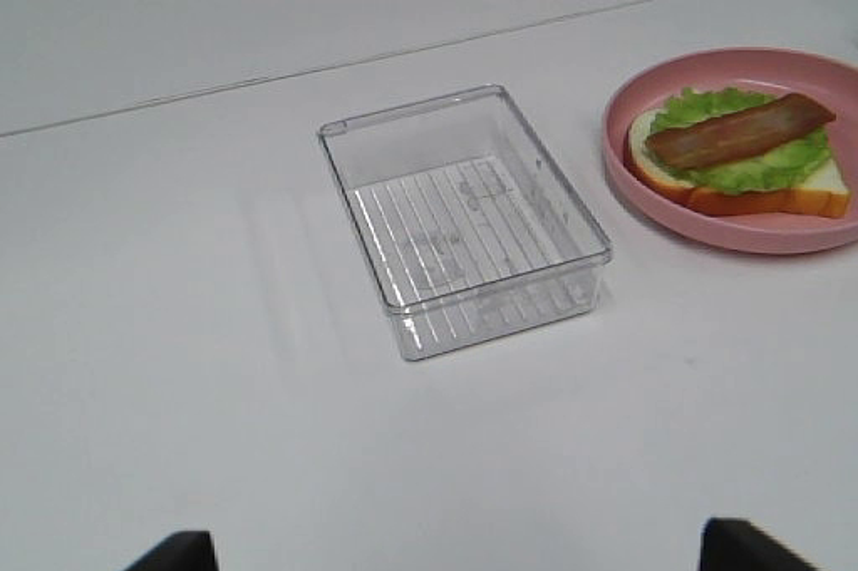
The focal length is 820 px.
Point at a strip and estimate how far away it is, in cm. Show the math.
Position in the image: (741, 134)
Edge pixels: (658, 157), (829, 109)
Size in the image = √((829 - 658)² + (157 - 109)²) = 178 px
Actual size ≈ 12.4 cm
Distance = focal length · actual size / size in the image = 820 · 12.4 / 178 = 57.1 cm
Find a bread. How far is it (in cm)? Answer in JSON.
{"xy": [821, 196], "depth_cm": 52.4}
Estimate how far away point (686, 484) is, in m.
0.415
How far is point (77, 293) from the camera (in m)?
0.532
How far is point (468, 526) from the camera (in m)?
0.406
